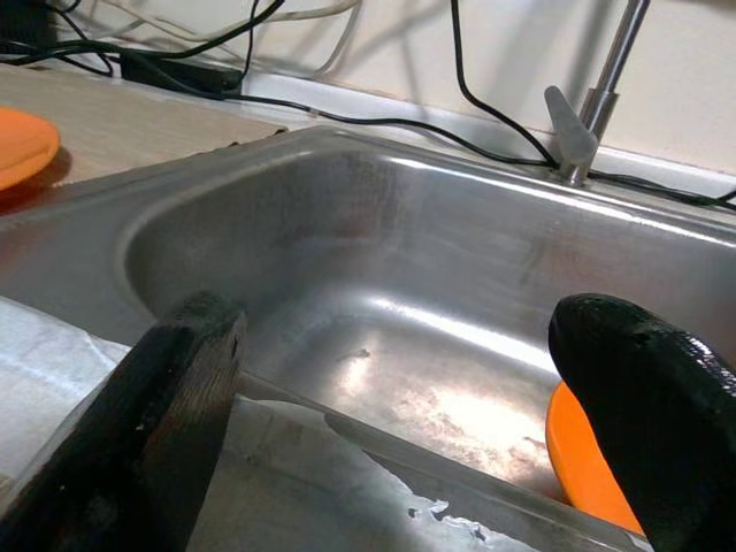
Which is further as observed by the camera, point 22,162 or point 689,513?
point 22,162

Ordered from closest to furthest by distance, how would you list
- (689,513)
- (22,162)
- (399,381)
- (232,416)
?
(689,513)
(232,416)
(22,162)
(399,381)

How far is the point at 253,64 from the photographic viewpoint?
0.559 m

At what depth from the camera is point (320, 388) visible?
398 mm

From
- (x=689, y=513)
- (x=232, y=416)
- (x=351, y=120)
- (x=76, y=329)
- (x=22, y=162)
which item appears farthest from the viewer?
(x=351, y=120)

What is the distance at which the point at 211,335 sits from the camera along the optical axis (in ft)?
0.258

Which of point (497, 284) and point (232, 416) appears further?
point (497, 284)

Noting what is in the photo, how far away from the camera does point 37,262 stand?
0.522 feet

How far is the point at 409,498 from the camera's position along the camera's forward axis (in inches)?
3.62

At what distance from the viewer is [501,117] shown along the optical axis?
1.493 ft

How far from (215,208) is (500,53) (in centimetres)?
36.2

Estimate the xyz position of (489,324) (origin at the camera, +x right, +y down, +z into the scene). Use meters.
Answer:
(0.131, 0.059, 0.477)

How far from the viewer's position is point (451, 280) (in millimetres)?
473

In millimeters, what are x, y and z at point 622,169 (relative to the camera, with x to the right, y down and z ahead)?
(272, -102, 478)

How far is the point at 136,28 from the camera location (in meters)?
0.592

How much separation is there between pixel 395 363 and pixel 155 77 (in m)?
0.428

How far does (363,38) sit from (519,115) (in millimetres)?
194

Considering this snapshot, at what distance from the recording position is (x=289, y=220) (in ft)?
1.256

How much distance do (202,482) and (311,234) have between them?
0.348 meters

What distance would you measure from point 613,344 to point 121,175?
25.7 centimetres

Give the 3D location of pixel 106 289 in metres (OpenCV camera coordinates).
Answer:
(-0.086, 0.007, 0.154)

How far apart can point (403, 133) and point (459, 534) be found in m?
0.481
